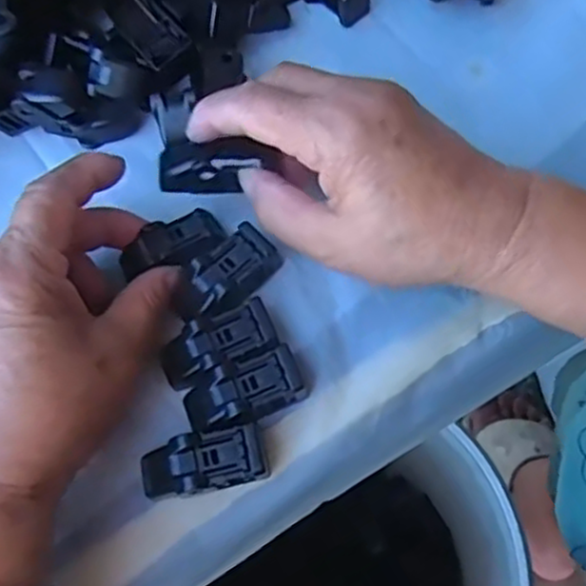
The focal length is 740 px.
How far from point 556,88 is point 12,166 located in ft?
0.88

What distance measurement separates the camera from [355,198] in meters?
0.27

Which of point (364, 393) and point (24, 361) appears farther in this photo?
point (364, 393)

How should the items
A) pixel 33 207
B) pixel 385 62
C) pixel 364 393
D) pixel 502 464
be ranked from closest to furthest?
pixel 33 207 < pixel 364 393 < pixel 385 62 < pixel 502 464

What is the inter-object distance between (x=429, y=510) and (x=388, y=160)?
0.52 metres

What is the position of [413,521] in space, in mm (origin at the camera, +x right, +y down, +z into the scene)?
(115, 219, 697)

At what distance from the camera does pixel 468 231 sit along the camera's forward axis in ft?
0.88

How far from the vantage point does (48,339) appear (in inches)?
10.52

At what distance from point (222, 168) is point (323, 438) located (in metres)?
0.12

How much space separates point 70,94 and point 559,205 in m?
0.22

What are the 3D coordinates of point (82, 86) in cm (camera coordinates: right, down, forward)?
(-9.7, -9.6, 35.2)

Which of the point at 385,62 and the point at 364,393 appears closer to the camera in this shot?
the point at 364,393

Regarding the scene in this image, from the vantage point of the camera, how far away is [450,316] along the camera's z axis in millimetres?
319

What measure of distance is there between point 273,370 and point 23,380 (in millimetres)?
95

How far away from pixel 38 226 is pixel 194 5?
14.8 centimetres

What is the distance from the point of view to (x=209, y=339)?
0.31 meters

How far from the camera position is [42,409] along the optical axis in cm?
26.0

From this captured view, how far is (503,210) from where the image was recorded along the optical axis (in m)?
0.27

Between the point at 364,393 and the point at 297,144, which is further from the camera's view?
the point at 364,393

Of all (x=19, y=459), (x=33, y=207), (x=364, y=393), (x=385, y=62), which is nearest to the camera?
(x=19, y=459)

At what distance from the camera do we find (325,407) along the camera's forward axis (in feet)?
1.02

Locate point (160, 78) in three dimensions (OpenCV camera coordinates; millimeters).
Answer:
(-64, -104, 365)

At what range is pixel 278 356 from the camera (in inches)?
12.10
